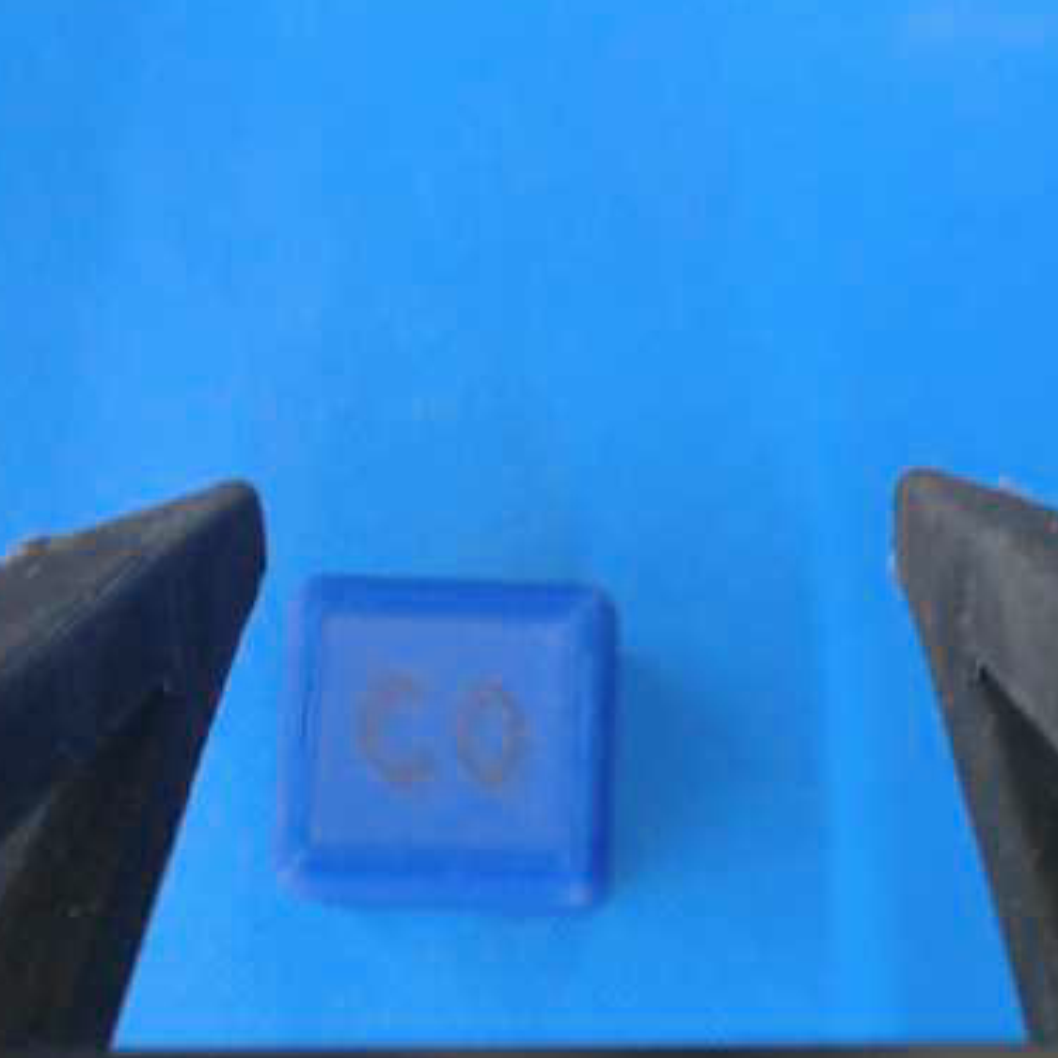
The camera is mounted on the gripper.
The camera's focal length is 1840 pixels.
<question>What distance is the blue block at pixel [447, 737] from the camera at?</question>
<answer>about 8.7 in</answer>
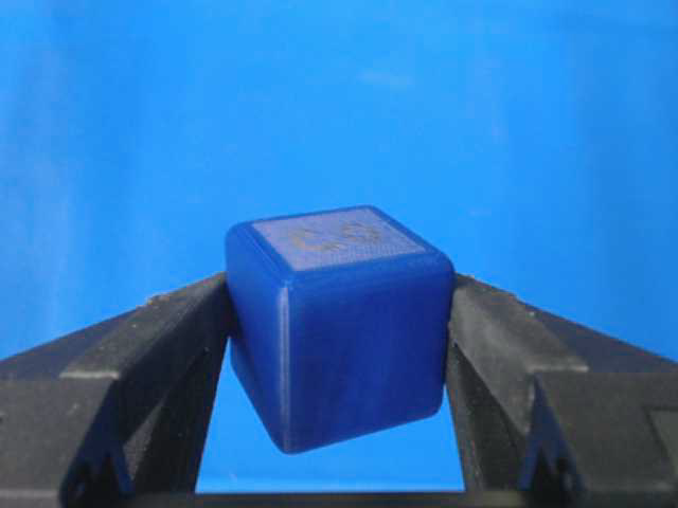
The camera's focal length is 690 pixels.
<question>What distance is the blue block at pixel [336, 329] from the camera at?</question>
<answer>about 5.2 in</answer>
